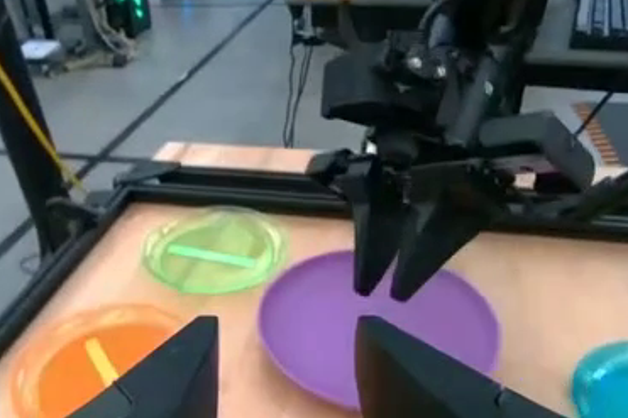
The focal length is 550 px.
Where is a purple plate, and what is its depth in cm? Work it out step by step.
Position in the image: (312, 307)
Edges: (268, 350), (479, 294)
Size in pixels = √((479 - 268)² + (350 - 294)²) = 218 px
Actual size ≈ 19.4 cm
Depth = focal length × actual size / size in pixels = 550 × 19.4 / 218 = 48.9 cm
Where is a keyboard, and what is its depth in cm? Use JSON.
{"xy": [625, 4], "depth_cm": 100.0}
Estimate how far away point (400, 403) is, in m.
0.08
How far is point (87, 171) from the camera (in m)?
2.94
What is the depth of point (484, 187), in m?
0.30
